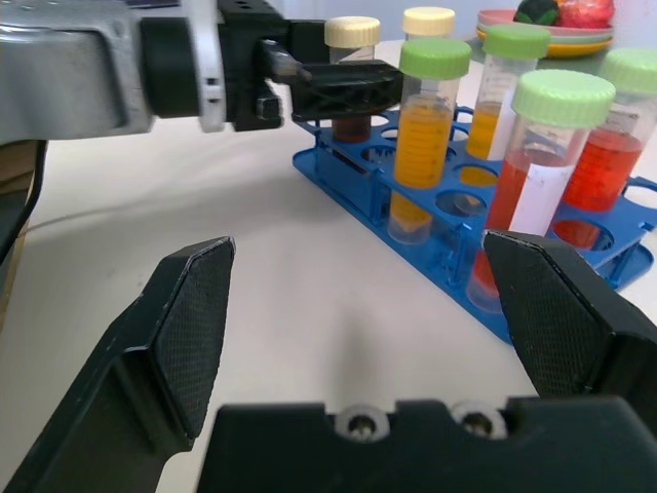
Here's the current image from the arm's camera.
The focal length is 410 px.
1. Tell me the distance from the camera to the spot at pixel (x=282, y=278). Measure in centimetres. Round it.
approximately 24 cm
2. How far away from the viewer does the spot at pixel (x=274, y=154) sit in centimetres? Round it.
approximately 36 cm
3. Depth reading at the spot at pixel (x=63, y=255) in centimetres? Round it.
approximately 26 cm
